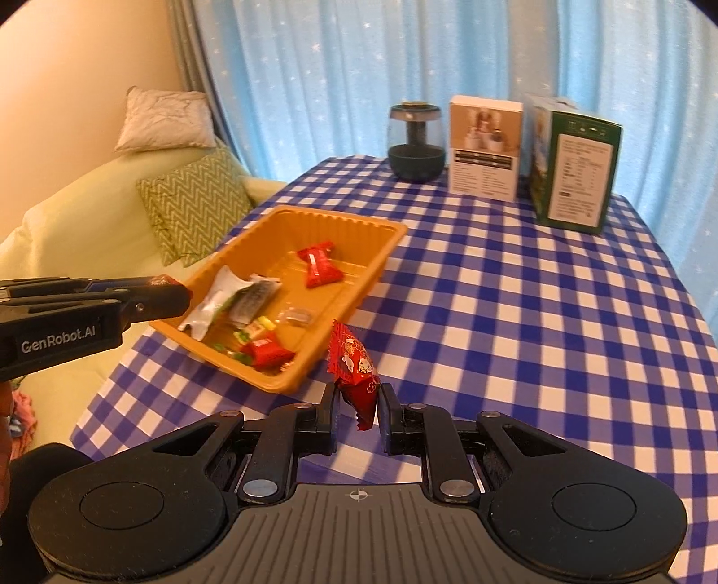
What's the camera depth reading for the point at (182, 237)?
(a) 1113 millimetres (b) 2622 millimetres (c) 1708 millimetres (d) 725 millimetres
(a)
What's the camera depth reading for the checked tablecloth at (515, 315)?
(a) 365 millimetres (b) 743 millimetres
(a)
What's the camera depth reading for the point at (485, 77)?
(a) 1202 millimetres (b) 3686 millimetres (c) 2105 millimetres (d) 687 millimetres
(d)
What's the camera depth reading for the red candy at (355, 365)?
(a) 135 millimetres (b) 197 millimetres
(a)
What's the camera depth reading for the point at (348, 55)?
(a) 1729 millimetres (b) 1179 millimetres (c) 804 millimetres
(c)
